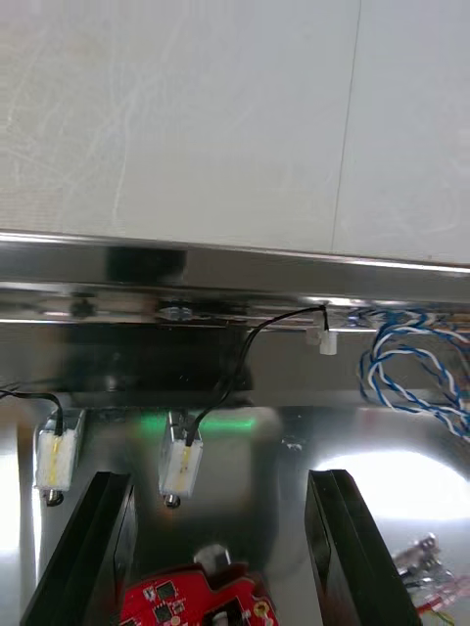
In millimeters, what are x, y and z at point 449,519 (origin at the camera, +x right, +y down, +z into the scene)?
(103, 99, 174)

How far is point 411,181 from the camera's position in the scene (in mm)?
140

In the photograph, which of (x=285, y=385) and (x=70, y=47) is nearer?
(x=70, y=47)

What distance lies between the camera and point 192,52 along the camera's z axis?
0.387 feet

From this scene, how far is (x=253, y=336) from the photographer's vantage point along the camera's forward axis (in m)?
0.137

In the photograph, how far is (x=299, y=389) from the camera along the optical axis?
0.145 metres

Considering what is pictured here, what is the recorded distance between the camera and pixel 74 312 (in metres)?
0.123

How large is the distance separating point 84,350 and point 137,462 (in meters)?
0.045

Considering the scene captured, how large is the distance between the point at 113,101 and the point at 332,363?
0.116 metres

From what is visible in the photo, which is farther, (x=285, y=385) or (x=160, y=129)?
(x=285, y=385)

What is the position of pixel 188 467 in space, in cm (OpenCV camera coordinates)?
(-1.3, 5.9, 13.8)

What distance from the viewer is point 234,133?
0.125 meters

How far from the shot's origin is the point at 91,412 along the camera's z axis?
0.130 m

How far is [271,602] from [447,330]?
134 millimetres

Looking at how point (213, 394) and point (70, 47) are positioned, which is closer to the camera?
point (70, 47)

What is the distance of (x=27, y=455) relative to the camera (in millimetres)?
129

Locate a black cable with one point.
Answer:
[236,373]

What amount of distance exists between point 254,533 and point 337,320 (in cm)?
9.2
